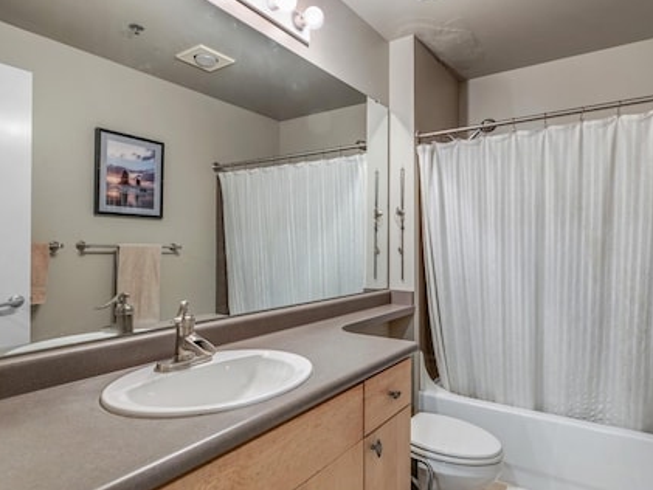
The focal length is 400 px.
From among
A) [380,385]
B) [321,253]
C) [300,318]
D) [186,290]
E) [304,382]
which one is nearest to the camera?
[304,382]

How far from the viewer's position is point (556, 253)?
1865mm

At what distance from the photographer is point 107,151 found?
4.06 feet

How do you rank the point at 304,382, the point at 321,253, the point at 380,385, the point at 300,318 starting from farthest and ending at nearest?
the point at 321,253 → the point at 300,318 → the point at 380,385 → the point at 304,382

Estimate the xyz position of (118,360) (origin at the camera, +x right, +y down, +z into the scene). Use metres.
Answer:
(-0.57, 0.32, 1.16)

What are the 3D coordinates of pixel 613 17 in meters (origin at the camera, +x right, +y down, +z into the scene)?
(1.55, -1.22, 2.00)

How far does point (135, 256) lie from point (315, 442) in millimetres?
790

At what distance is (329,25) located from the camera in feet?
6.38

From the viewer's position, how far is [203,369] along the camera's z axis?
1165 millimetres

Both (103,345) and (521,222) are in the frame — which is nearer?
(103,345)

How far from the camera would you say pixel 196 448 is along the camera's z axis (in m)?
0.69

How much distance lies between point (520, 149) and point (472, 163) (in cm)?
25

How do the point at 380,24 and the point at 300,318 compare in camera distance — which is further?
the point at 380,24

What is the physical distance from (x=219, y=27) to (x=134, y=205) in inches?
28.5

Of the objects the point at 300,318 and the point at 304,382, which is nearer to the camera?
the point at 304,382

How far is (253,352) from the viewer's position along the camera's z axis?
4.12ft

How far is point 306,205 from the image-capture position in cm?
209

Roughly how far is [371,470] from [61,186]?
46.3 inches

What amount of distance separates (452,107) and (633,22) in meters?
1.08

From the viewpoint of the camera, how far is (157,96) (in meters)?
1.36

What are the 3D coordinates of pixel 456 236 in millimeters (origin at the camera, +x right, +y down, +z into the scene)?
(733, -48, 2160)

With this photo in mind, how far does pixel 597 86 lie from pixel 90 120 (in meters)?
2.72

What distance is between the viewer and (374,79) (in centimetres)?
223
